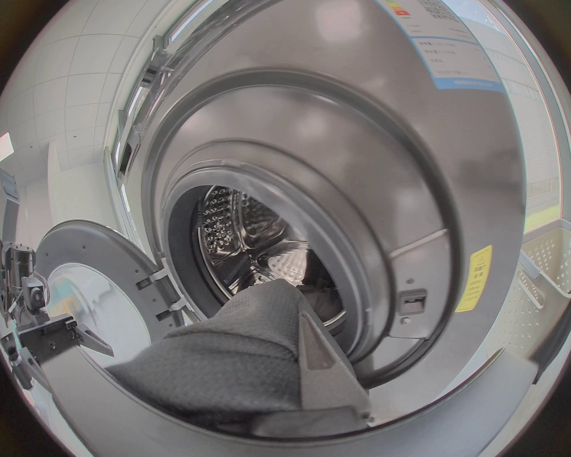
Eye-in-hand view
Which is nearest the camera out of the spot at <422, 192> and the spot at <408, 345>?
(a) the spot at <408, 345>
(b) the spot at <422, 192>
(b) the spot at <422, 192>
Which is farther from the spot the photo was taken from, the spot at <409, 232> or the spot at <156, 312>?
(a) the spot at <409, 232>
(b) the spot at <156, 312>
(b) the spot at <156, 312>
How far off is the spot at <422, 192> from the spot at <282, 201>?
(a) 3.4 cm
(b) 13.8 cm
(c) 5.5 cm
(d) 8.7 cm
(d) 8.7 cm
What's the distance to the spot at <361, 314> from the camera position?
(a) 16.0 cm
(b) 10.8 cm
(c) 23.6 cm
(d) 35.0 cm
(b) 10.8 cm
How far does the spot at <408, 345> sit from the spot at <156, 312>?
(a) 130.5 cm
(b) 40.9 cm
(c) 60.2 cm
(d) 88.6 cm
(b) 40.9 cm
